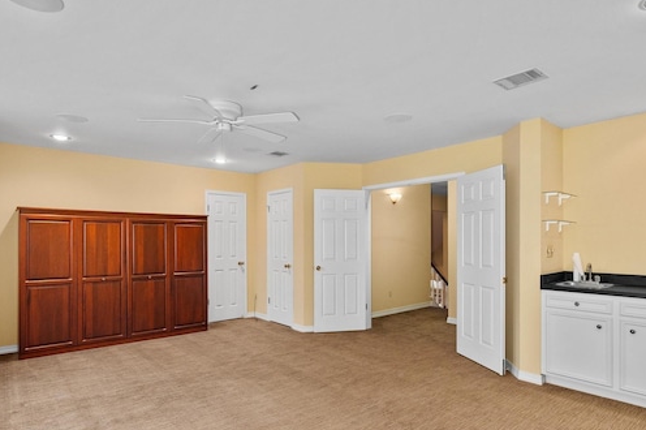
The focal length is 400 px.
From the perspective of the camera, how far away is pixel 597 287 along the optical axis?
375 centimetres

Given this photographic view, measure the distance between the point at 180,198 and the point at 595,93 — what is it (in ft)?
18.3

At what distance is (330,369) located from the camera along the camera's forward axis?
423 centimetres

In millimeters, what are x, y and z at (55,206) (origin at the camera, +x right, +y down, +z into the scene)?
(-3606, -105, 5331)

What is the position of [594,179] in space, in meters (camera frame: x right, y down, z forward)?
(2.81, -0.36, 4.15)

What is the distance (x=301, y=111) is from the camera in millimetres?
3799

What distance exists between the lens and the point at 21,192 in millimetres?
5124

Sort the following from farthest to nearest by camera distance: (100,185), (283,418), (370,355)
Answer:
1. (100,185)
2. (370,355)
3. (283,418)

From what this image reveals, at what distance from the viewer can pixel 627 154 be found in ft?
12.9

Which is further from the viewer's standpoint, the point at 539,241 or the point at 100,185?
the point at 100,185

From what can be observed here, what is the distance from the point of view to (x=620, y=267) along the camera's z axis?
3.95 metres

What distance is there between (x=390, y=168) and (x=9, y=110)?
4.51m

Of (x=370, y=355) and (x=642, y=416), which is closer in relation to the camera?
(x=642, y=416)

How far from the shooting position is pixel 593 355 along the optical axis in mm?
3519

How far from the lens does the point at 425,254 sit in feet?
26.4

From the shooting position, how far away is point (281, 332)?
594 centimetres

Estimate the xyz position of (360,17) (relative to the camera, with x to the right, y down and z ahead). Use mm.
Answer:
(202, -1067, 2221)

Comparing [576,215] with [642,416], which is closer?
[642,416]

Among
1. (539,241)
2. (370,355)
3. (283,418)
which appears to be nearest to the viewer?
(283,418)

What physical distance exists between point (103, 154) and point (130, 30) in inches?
154

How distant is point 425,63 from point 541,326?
2.81 m

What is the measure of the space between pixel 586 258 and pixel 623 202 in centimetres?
66

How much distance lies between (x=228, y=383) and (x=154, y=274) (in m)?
2.42
